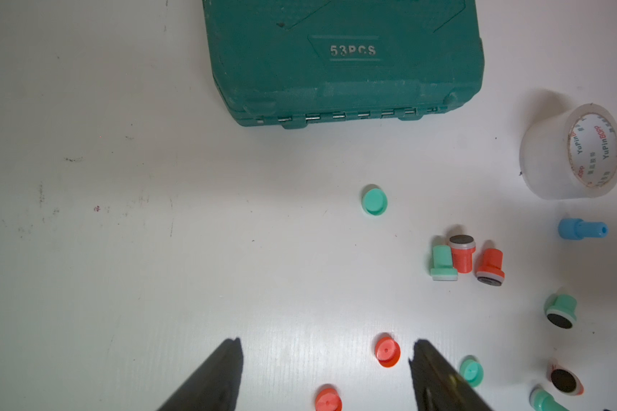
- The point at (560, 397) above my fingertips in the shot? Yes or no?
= No
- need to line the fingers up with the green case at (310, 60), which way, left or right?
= left
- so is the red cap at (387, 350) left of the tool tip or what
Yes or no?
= No
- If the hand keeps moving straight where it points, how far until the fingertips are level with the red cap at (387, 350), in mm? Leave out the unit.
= 105
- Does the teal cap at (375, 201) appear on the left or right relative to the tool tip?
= right
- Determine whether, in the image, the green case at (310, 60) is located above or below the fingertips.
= Above
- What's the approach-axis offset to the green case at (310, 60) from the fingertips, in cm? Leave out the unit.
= 15.9
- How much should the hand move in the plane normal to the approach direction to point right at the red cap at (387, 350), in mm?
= 63 to the right, 145 down
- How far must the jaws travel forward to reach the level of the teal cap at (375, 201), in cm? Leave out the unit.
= 17.2
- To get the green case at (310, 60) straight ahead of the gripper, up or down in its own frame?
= up
